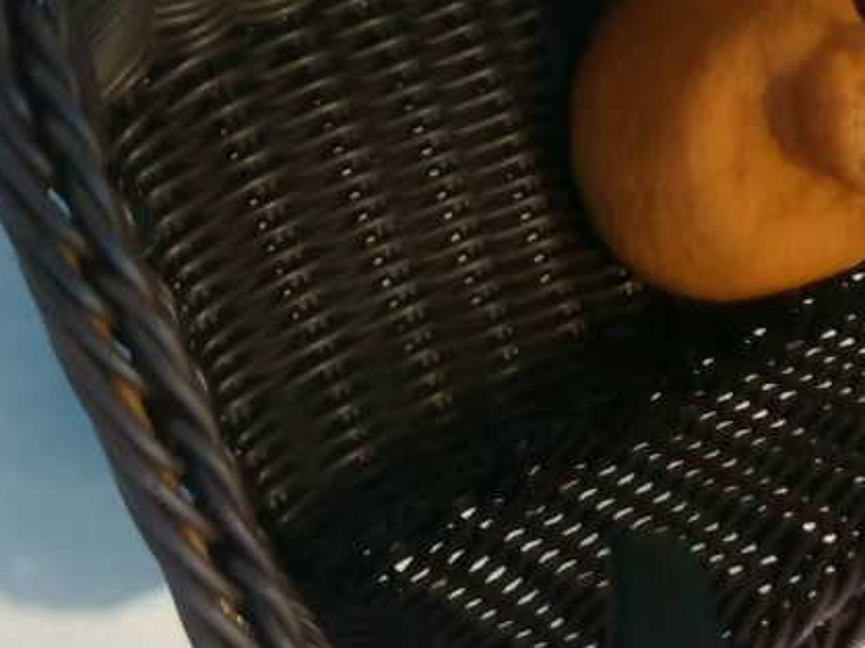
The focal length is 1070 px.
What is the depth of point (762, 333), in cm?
21.5
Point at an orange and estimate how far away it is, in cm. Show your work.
Pixel: (750, 120)
Edge pixels: (620, 259), (856, 11)
Span in pixels = √((856 - 620)² + (259 - 11)²) = 342 px
Actual span ≈ 5.7 cm
Depth = focal length · actual span / span in pixels = 1070 · 5.7 / 342 = 17.8 cm
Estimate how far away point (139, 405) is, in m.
0.12
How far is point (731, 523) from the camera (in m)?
0.18
